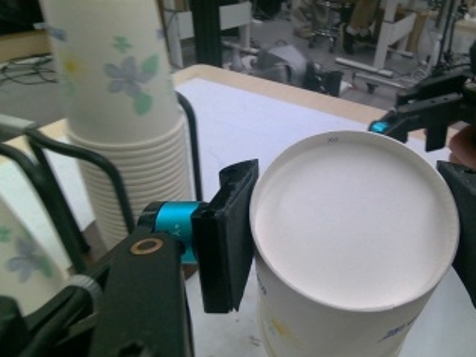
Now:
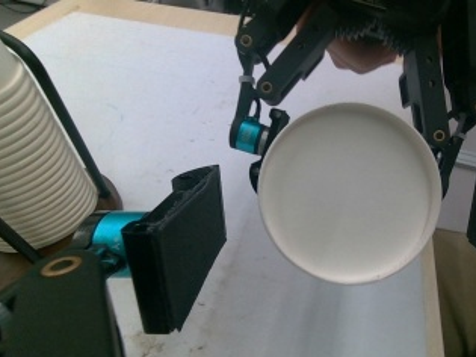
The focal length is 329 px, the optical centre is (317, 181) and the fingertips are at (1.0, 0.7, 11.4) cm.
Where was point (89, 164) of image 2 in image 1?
[199, 197]
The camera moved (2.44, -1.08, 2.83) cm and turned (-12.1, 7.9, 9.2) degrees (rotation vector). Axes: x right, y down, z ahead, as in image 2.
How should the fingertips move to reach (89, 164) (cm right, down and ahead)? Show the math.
Same point in image 1: (199, 197)
Lens distortion: small
Corrected for the turn = (199, 197) rotated by (12.1, -7.9, -9.2) degrees = (143, 150)
Disparity in x = 143 − 89 = 54 px
Pixels from centre = 143 − 317 = -174 px
Depth = (focal length × move right − pixels from centre × move ahead) ÷ disparity = (329 × 2.44 − (-174) × 2.83) ÷ 54 = (802.76 − (-492.42)) ÷ 54 = 1295.18 ÷ 54 = 24.0 cm
Right of the camera ≈ -16.8 cm
Down from the camera ≈ -1.3 cm
From the fingertips = (right, down, depth) − fingertips = (-16.8, -1.3, 24.0) − (1.0, 0.7, 11.4) = (-17.8, -2.0, 12.6) cm
If I closed now, would that point be between the fingertips? no
